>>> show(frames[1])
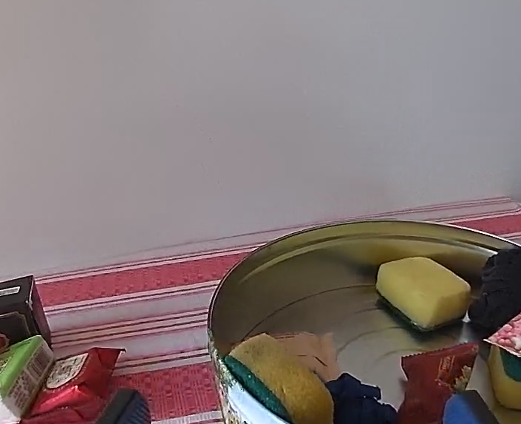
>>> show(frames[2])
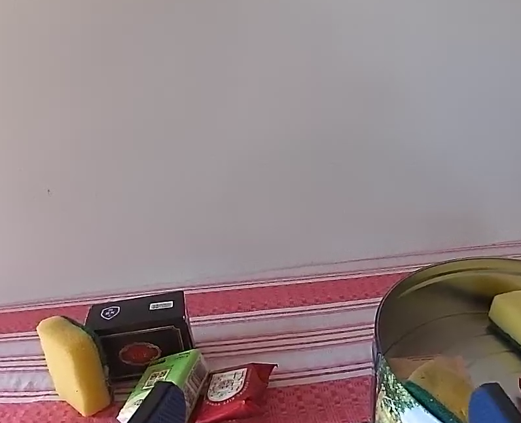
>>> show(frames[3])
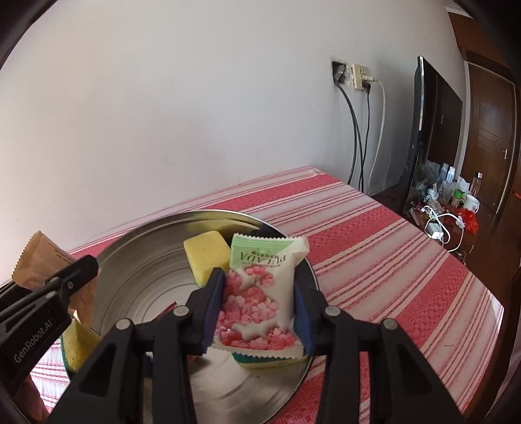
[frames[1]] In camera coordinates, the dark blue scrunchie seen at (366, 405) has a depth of 221 mm.
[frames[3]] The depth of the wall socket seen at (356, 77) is 423 mm.
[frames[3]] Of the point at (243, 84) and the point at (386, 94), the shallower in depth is the point at (243, 84).
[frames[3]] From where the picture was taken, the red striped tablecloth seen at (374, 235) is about 273 mm away.
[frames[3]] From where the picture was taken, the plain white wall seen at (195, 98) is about 323 mm away.
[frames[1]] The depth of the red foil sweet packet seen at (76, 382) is 251 mm.
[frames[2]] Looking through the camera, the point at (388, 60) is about 443 mm away.
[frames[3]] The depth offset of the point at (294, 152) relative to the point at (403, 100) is -76 mm.
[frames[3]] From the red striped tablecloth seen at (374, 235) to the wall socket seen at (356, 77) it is 492 mm.
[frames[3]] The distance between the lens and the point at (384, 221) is 297 mm.
